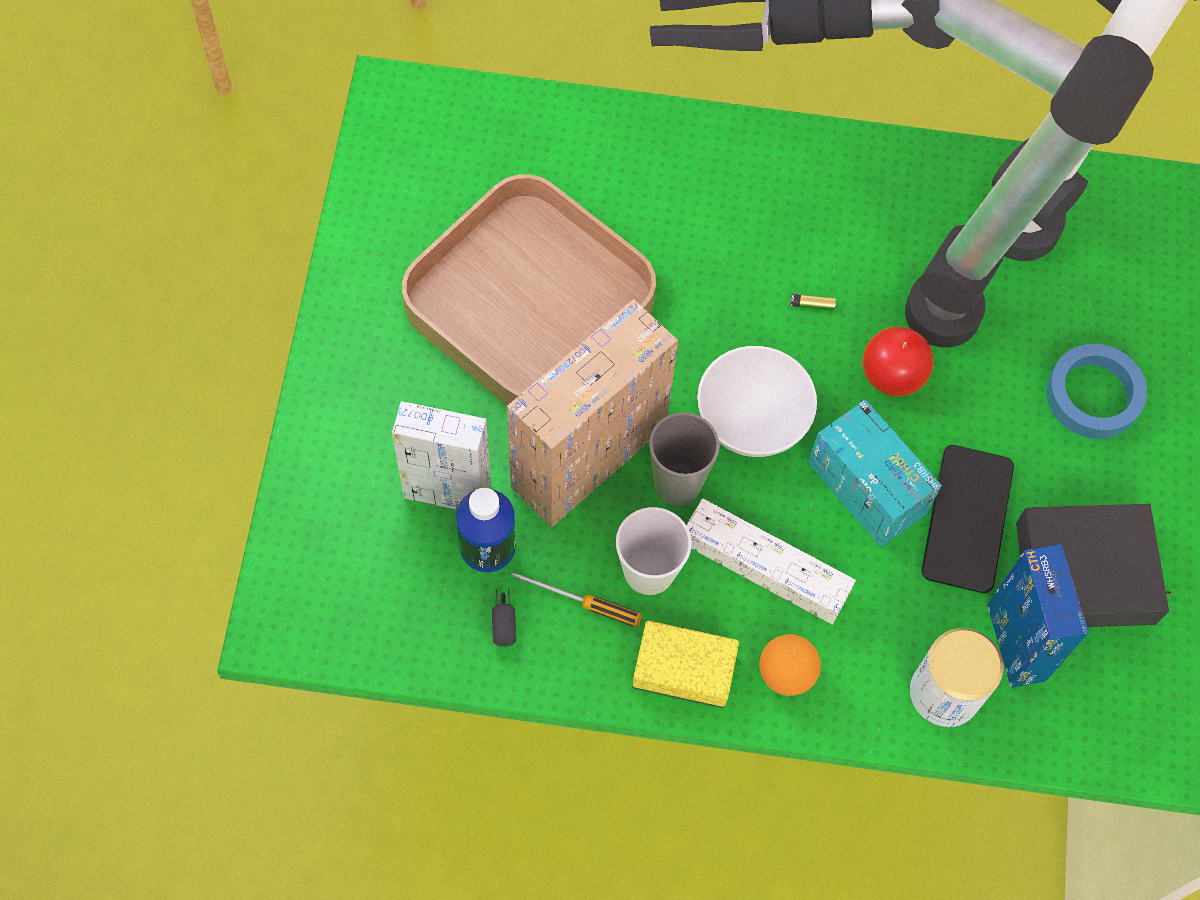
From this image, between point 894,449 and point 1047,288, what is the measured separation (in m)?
0.33

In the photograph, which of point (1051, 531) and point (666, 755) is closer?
point (1051, 531)

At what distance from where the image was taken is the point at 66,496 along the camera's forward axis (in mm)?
2895

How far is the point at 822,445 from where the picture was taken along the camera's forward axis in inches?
76.50

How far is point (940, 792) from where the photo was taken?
274.5cm

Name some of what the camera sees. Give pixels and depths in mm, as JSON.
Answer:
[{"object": "bottle", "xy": [486, 530], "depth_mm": 1860}, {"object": "box", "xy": [1037, 616], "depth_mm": 1790}]

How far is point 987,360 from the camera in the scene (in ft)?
6.77

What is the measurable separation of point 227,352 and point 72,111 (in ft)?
1.81

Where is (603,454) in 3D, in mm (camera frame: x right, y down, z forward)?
(4, 5, 1918)

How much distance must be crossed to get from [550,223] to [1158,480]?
736 mm

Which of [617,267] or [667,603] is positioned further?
[617,267]

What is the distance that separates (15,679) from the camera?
109.28 inches

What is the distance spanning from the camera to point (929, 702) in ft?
6.07

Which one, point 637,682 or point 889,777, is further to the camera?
point 889,777

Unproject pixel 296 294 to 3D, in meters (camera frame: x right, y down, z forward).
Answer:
(-0.502, -0.257, 3.048)

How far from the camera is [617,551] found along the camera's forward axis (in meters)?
1.87

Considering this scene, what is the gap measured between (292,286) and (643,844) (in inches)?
42.68

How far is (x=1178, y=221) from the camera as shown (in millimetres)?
2143
